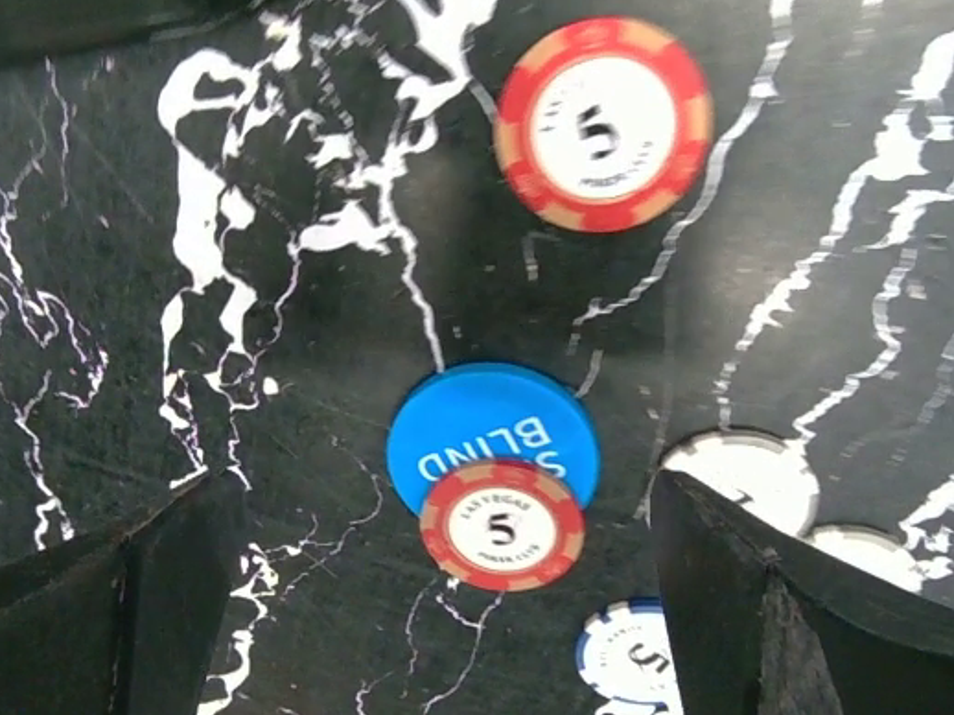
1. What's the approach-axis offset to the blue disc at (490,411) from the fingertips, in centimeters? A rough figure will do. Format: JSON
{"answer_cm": 3}
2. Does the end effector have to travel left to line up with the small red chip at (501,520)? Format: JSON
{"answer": false}
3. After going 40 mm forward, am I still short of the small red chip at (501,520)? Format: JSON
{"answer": false}
